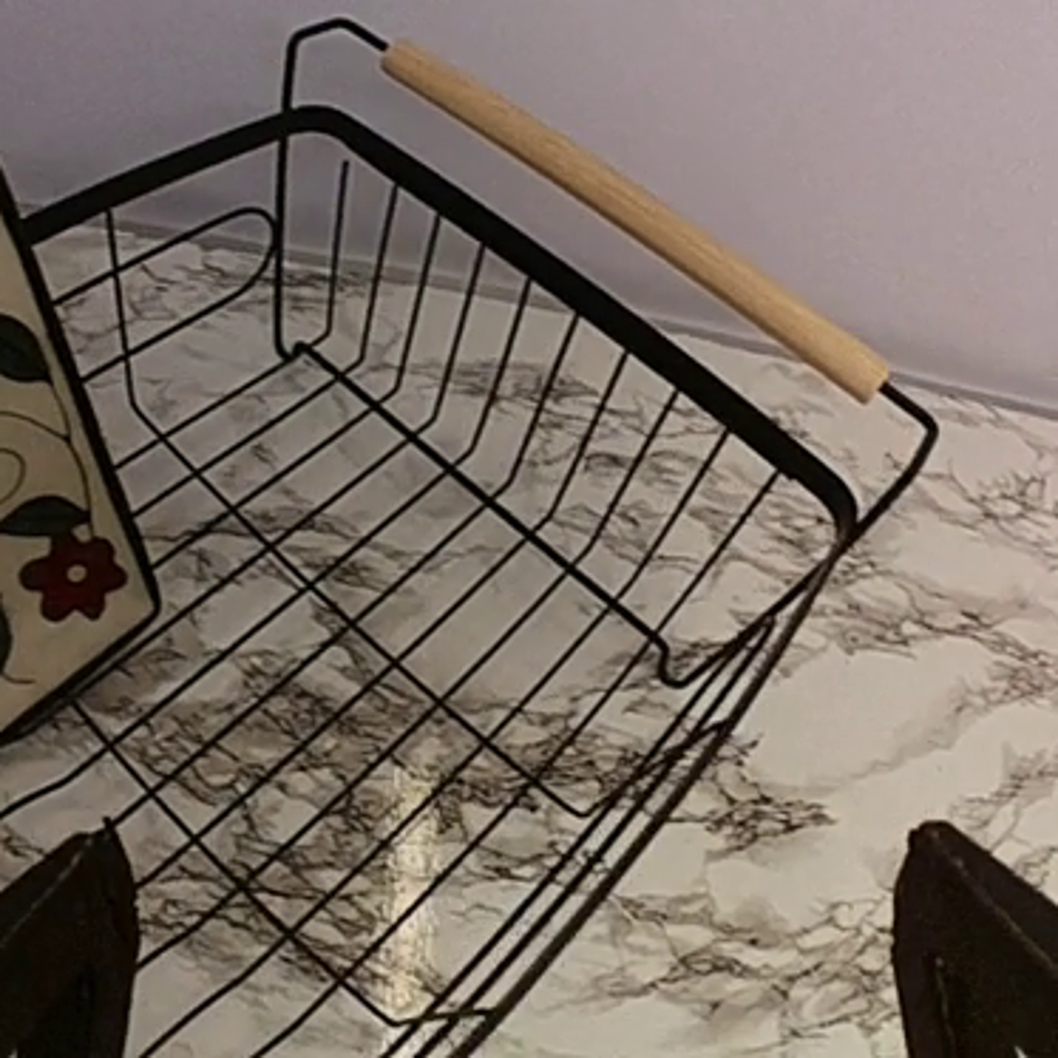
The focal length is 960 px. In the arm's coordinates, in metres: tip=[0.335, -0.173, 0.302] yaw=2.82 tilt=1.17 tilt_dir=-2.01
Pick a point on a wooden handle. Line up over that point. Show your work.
Wooden handle: at (628, 205)
Going straight down, the gripper lands at: (320, 1036)
Offset right in the picture ≈ 0.076 m
Offset up in the picture ≈ 0.272 m
Picture right, in the arm's axes = (cos(yaw), sin(yaw)) = (cos(2.82), sin(2.82)) = (-0.949, 0.316)
Picture up, in the arm's axes = (-sin(yaw), cos(yaw)) = (-0.316, -0.949)
Move = offset right * picture right + offset up * picture up = 0.076 * (-0.949, 0.316) + 0.272 * (-0.316, -0.949) = (-0.158, -0.234) m
New position = tip + move = (0.335, -0.173) + (-0.158, -0.234) = (0.177, -0.407) m
Length of the move = sqrt((-0.158)^2 + (-0.234)^2) = 0.282 m
Lined up to begin with (within 0.02 m)? 0.282 >= 0.02, so no
